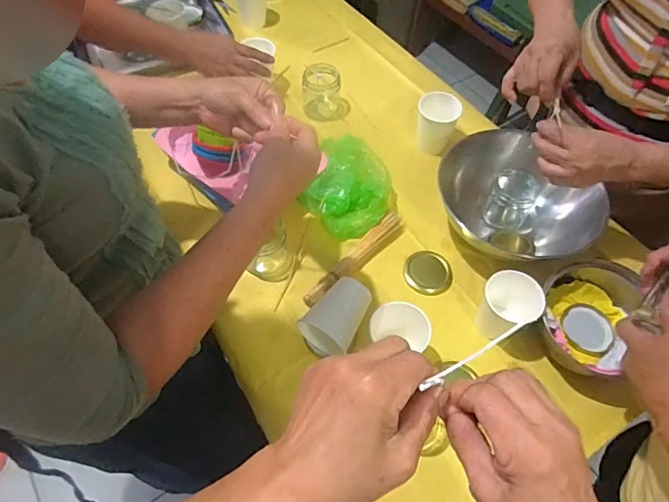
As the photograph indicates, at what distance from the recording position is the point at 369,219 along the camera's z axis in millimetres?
686

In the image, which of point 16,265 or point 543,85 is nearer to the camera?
point 16,265

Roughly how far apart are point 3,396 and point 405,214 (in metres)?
0.59

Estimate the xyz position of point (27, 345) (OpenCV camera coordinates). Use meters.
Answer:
(-0.181, 0.056, 0.272)

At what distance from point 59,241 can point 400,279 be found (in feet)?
1.50

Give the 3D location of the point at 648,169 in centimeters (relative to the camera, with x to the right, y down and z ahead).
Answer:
(38.0, -9.9, 55.7)

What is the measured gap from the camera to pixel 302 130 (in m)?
0.47

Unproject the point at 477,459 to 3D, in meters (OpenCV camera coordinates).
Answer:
(0.089, 0.130, 0.287)

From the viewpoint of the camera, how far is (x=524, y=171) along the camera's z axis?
652 mm

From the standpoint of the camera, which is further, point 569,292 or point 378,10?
point 378,10

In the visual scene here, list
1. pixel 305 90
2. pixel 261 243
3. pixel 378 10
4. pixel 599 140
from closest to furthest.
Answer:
pixel 261 243 → pixel 599 140 → pixel 305 90 → pixel 378 10

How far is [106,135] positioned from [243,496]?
0.29m

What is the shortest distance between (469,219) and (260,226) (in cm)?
43.5

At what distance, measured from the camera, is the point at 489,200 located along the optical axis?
72.6 cm

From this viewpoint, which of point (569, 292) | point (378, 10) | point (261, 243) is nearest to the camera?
point (261, 243)

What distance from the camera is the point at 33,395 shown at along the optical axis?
285 mm

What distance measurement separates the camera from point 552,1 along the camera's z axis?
591 millimetres

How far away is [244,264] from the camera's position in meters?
0.41

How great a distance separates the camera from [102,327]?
32.3 centimetres

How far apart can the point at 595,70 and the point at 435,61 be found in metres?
1.24

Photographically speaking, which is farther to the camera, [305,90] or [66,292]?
[305,90]

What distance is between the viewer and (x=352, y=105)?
85.8 cm

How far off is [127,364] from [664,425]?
46.8cm
